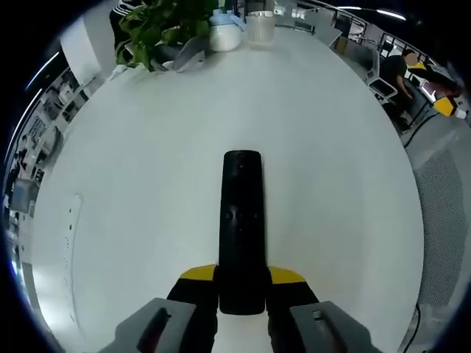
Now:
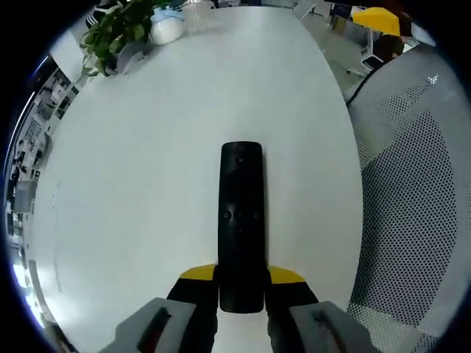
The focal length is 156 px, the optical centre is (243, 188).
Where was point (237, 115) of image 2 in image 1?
[358, 154]
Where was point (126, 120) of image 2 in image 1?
[230, 129]
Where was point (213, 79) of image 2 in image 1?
[322, 111]
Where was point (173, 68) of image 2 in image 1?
[264, 83]
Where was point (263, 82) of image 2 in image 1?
[358, 125]
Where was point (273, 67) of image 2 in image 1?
[356, 109]
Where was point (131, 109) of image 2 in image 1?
[230, 117]
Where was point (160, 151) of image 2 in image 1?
[311, 179]
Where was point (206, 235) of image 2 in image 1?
[365, 252]
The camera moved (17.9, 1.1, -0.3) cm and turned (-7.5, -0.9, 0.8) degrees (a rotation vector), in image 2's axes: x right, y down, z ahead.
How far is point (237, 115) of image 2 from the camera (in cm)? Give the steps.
Match in image 1: (358, 154)
Lens distortion: too large to triangulate
Depth: about 17.0 cm
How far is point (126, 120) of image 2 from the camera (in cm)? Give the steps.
Match in image 1: (230, 129)
Lens distortion: too large to triangulate
Depth: about 18.5 cm
